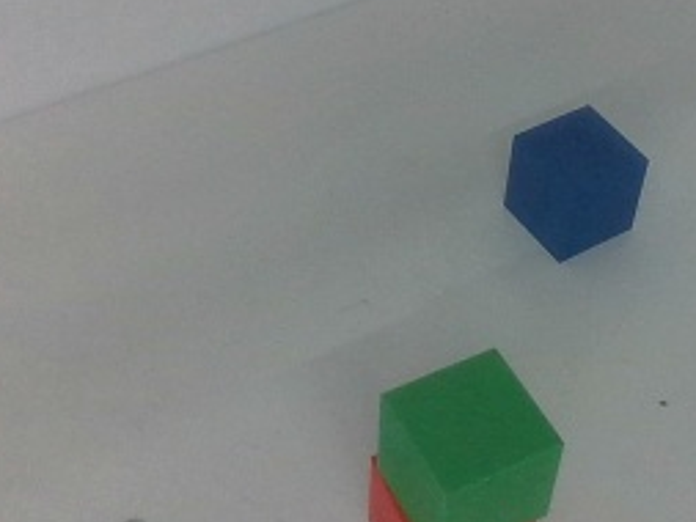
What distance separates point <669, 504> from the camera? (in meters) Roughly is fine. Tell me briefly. Close to 0.53 m.
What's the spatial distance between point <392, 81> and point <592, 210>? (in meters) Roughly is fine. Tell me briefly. Best guess: 0.16 m.
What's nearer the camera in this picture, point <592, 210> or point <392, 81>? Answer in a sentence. Point <592, 210> is closer.
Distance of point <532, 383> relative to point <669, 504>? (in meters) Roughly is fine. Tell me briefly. Around 0.09 m, point to point.
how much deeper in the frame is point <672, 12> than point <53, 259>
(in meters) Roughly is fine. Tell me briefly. by 0.11 m
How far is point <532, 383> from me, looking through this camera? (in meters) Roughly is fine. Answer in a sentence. That's 0.57 m.
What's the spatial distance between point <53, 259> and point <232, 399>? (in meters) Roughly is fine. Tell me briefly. 0.13 m or so.
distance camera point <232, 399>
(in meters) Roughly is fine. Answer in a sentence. Its depth is about 0.58 m.
